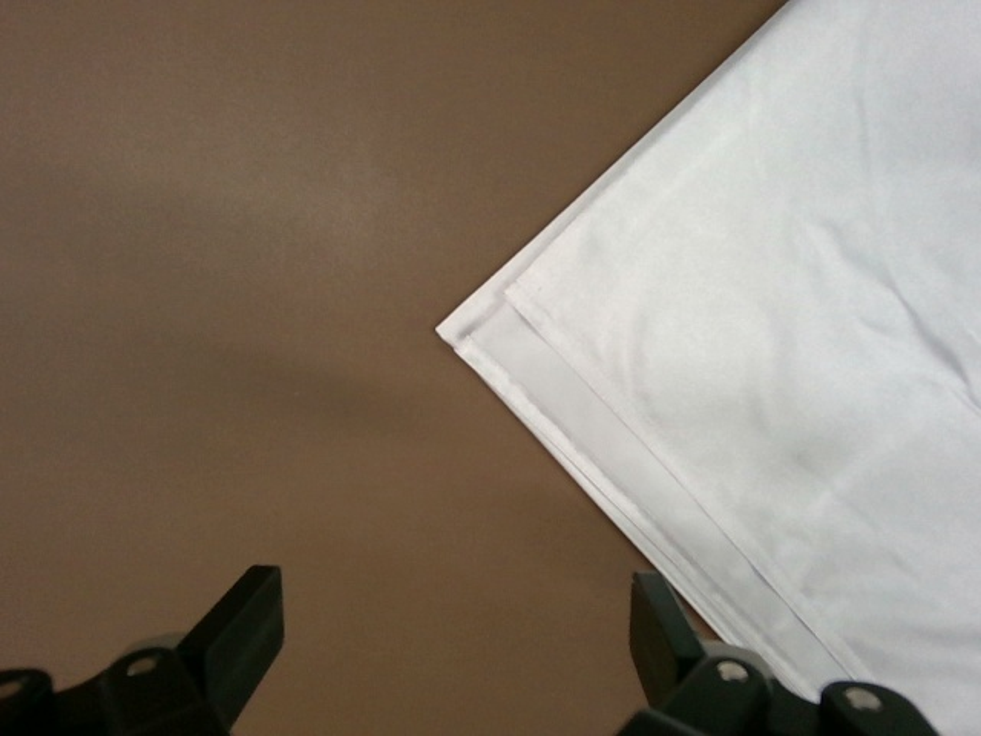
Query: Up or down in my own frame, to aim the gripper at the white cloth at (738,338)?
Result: Up
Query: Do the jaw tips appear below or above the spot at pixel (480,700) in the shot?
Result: Above
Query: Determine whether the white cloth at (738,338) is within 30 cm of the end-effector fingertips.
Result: Yes
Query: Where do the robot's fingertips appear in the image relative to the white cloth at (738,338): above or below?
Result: Below
